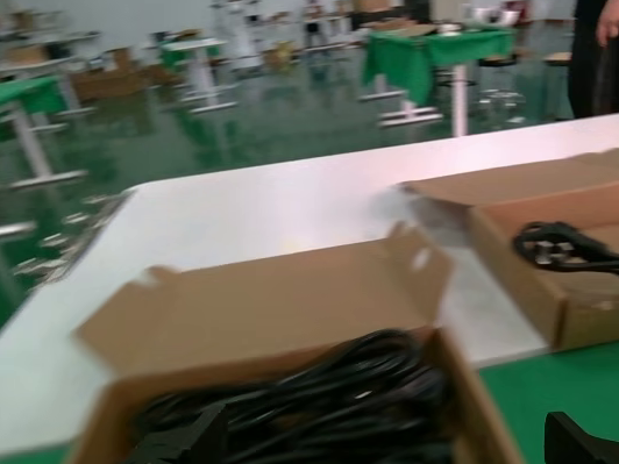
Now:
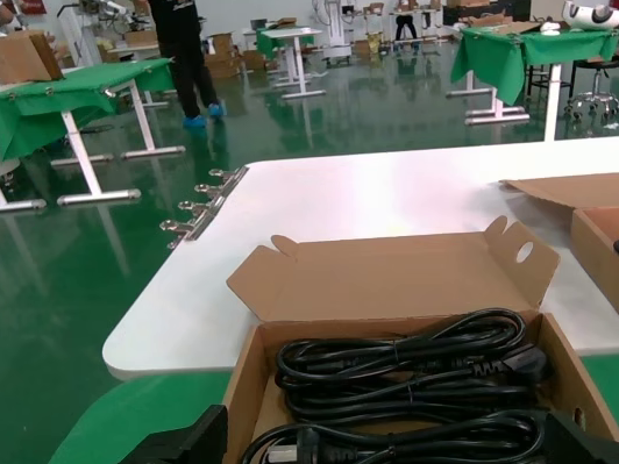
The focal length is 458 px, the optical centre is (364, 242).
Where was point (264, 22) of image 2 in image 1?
[165, 35]
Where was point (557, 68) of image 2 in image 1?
[460, 67]
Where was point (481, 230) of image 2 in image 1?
[380, 238]
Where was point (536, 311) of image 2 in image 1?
[432, 325]
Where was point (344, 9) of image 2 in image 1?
[250, 19]
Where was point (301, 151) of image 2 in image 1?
[216, 166]
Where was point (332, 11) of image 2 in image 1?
[237, 21]
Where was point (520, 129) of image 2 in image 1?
[432, 128]
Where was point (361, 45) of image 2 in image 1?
[271, 55]
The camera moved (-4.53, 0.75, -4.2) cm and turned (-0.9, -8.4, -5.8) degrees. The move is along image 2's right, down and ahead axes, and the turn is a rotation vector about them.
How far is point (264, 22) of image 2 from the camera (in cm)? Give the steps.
Match in image 1: (165, 35)
Lens distortion: small
Corrected for the turn = (165, 35) rotated by (0.9, 8.4, 5.8) degrees = (260, 21)
Parallax in x = 260 − 264 = -4 px, too small to triangulate
Depth ≈ 595.9 cm
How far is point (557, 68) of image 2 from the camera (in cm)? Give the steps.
Match in image 1: (460, 67)
Lens distortion: small
Corrected for the turn = (460, 67) rotated by (0.9, 8.4, 5.8) degrees = (552, 65)
Parallax in x = 552 − 557 = -5 px, too small to triangulate
Depth ≈ 248.0 cm
